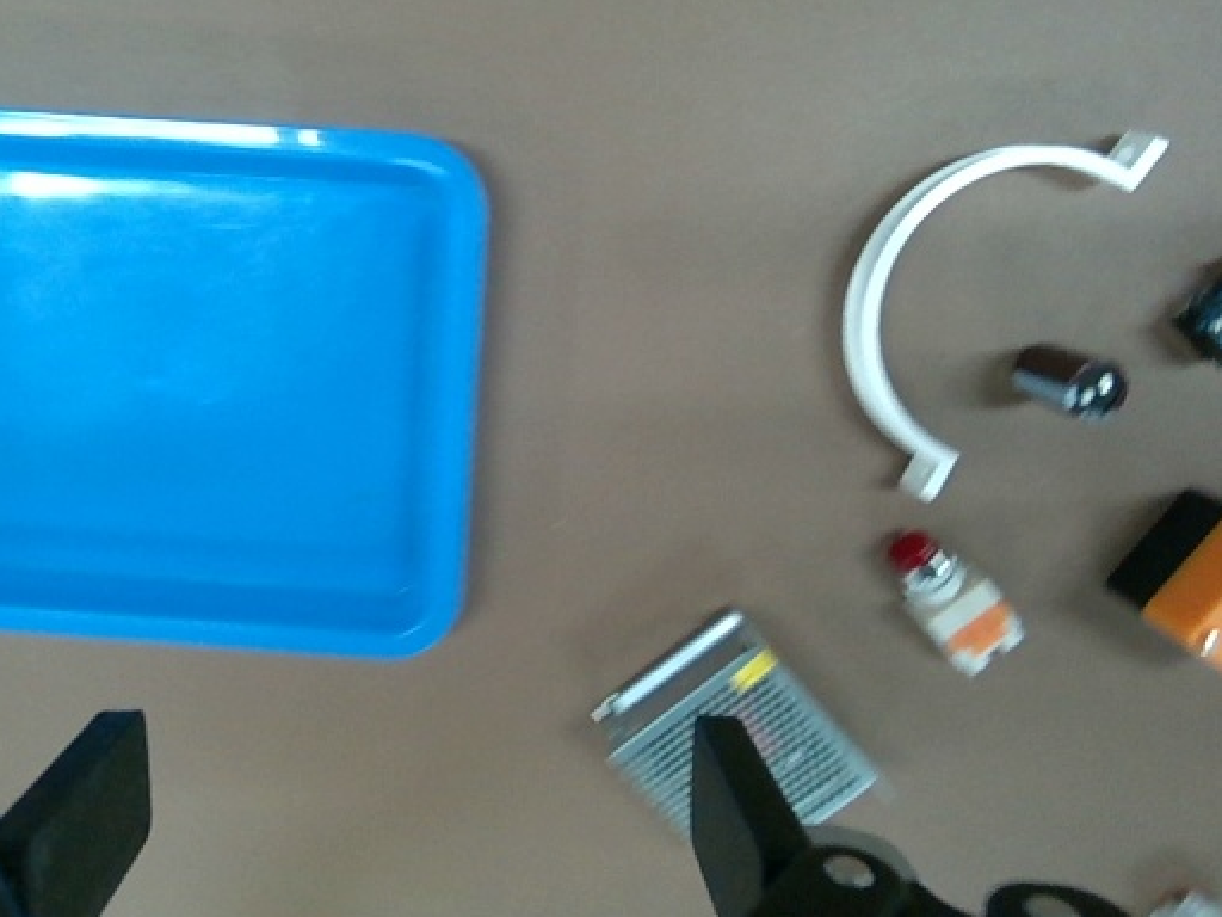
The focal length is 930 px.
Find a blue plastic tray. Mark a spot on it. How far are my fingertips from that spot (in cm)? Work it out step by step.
Where the fingertips would meet: at (419, 766), depth: about 16.4 cm
Blue plastic tray: at (139, 371), depth: about 48.1 cm
Ahead = object depth - fingertip depth = 48.1 - 16.4 = 31.7 cm
Right of the fingertips: about -16.6 cm
Down from the fingertips: about -8.6 cm
Straight-line distance = sqrt(ahead^2 + right^2 + down^2) = sqrt(31.7^2 + (-16.6)^2 + (-8.6)^2) = 36.8 cm
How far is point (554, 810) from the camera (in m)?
0.55
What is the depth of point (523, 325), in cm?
47.4
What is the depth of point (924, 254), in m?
0.46
